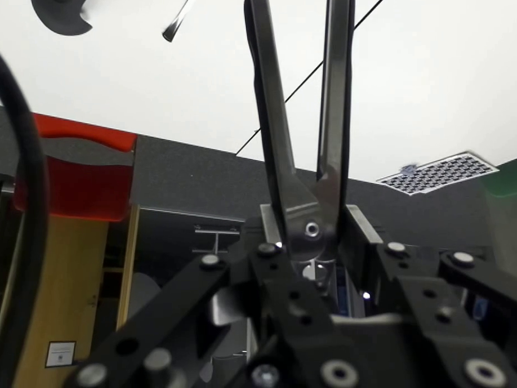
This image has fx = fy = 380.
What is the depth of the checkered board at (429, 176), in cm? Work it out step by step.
True size ≈ 28.8 cm
Opposite edges: (393, 188), (483, 161)
Size in the image = sqrt((483 - 393)^2 + (188 - 161)^2) = 94 px
Depth = focal length * true size / size in the image = 380 * 28.8 / 94 = 116.4 cm
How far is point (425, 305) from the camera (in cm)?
9.3
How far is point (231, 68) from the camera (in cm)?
75.7
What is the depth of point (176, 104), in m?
0.876
